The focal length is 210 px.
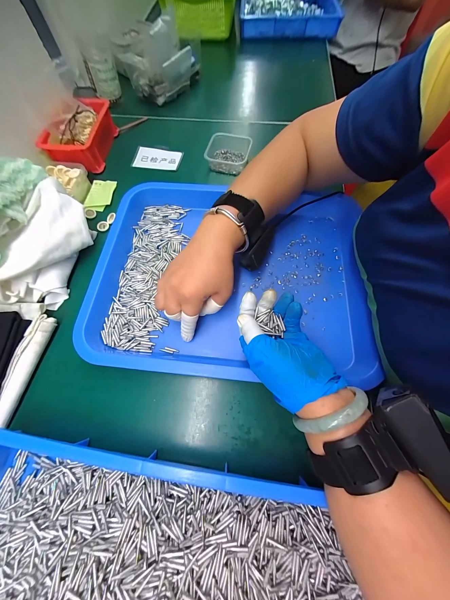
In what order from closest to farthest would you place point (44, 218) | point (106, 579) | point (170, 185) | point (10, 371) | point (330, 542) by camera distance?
point (106, 579) → point (330, 542) → point (10, 371) → point (44, 218) → point (170, 185)

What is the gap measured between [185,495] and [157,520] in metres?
0.030

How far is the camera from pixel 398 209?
0.218m

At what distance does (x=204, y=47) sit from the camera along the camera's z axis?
0.638 meters

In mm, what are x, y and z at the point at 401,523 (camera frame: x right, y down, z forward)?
(115, 145, 138)

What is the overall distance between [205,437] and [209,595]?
0.363 ft

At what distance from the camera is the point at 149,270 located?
0.325m

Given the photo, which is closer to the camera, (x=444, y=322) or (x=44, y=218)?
(x=444, y=322)

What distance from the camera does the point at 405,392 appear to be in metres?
0.155

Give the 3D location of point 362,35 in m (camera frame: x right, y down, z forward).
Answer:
(0.509, -0.978, 0.784)

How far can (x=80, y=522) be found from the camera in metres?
0.201

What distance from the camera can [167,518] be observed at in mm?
199

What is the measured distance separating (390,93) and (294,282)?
0.213 metres

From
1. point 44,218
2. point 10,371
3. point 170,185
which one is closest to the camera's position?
point 10,371

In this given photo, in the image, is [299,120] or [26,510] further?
[299,120]

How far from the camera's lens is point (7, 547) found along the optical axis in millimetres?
198

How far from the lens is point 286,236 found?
346 millimetres

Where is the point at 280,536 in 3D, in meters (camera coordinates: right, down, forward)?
(0.051, 0.218, 0.196)

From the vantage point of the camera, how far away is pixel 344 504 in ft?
0.516

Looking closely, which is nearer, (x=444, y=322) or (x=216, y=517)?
(x=444, y=322)

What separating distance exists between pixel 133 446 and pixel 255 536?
15.0 centimetres

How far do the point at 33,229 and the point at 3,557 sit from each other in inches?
13.68

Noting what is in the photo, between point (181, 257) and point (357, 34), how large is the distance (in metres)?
1.195
